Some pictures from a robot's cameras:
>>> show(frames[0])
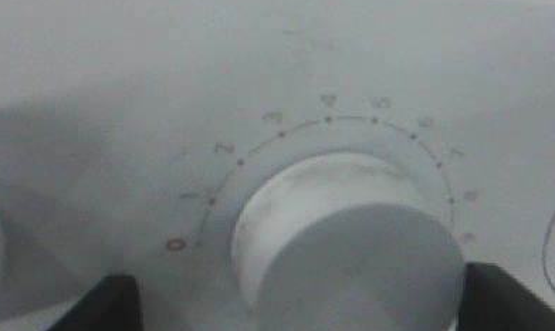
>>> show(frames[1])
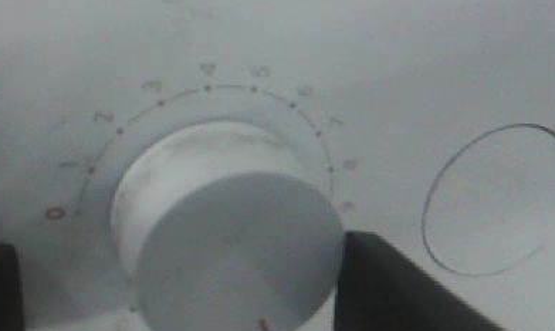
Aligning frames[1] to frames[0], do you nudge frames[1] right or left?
Right.
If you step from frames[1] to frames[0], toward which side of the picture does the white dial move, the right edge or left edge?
Right edge.
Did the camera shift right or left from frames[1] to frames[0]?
Left.
